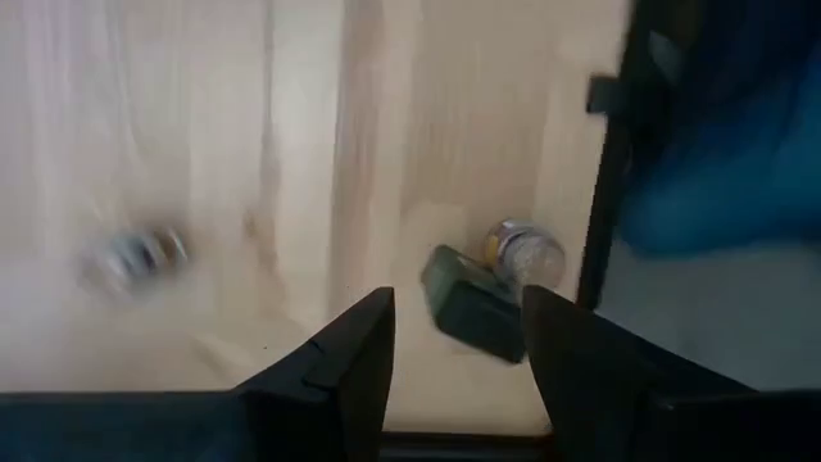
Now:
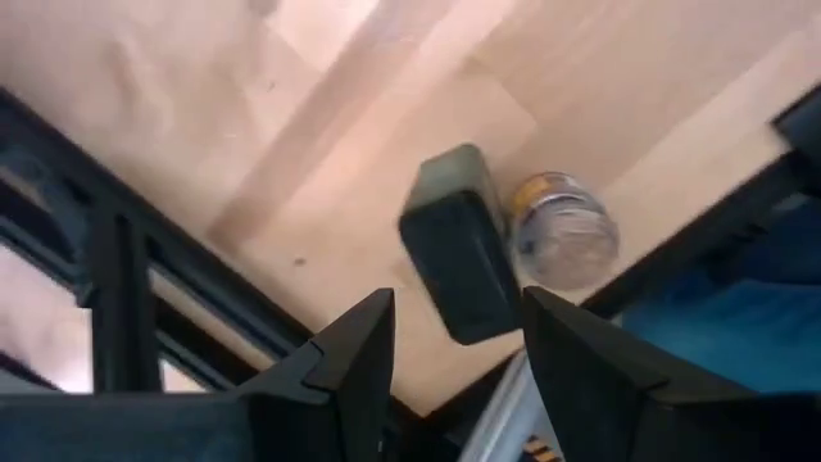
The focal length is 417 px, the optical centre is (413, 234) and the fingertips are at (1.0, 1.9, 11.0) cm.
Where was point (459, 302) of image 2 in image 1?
[498, 338]
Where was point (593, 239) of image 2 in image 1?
[543, 252]
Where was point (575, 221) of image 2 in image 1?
[527, 249]
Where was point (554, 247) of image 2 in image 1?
[525, 272]
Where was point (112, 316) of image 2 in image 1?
out of view
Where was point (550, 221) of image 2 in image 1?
[514, 258]
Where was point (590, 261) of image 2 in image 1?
[550, 264]
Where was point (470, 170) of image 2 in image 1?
[451, 266]
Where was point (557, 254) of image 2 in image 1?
[529, 273]
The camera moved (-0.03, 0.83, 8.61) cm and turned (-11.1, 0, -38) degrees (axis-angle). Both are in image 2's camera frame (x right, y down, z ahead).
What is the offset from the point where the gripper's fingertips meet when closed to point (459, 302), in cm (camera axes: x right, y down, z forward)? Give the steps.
In image 1: (498, 338)
Lens distortion: small
With the camera's turn undone = (498, 338) rotated by (11.1, 0, 38) degrees = (441, 289)
Disparity in x = 441 − 459 = -18 px
Pixels from centre = 441 − 413 = 28 px
Depth = (focal length × move right − pixels from centre × move ahead) ÷ disparity = (417 × (-0.03) − 28 × 8.61) ÷ (-18) = (-12.51 − 241.08) ÷ (-18) = -253.59 ÷ (-18) = 14.1 cm
Right of the camera = (x − centre x) × depth ÷ focal length = (459 − 413) × 14.1 ÷ 417 = 1.6 cm
Down from the camera = (y − centre y) × depth ÷ focal length = (302 − 234) × 14.1 ÷ 417 = 2.3 cm
Offset = (right, down, depth) − fingertips = (1.6, 2.3, 14.1) − (1.0, 1.9, 11.0) = (0.6, 0.4, 3.1) cm
Is that point where the fingertips would close? no
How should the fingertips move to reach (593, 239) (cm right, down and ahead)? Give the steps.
In image 1: (543, 252)
Lens distortion: small
With the camera's turn undone = (543, 252) rotated by (11.1, 0, 38) degrees = (529, 253)
Disparity in x = 529 − 593 = -64 px
Pixels from centre = 529 − 413 = 116 px
Depth = (focal length × move right − pixels from centre × move ahead) ÷ disparity = (417 × (-0.03) − 116 × 8.61) ÷ (-64) = (-12.51 − 998.76) ÷ (-64) = -1011.27 ÷ (-64) = 15.8 cm
Right of the camera = (x − centre x) × depth ÷ focal length = (593 − 413) × 15.8 ÷ 417 = 6.8 cm
Down from the camera = (y − centre y) × depth ÷ focal length = (239 − 234) × 15.8 ÷ 417 = 0.2 cm
Offset = (right, down, depth) − fingertips = (6.8, 0.2, 15.8) − (1.0, 1.9, 11.0) = (5.8, -1.7, 4.8) cm
Is that point where the fingertips would close? no
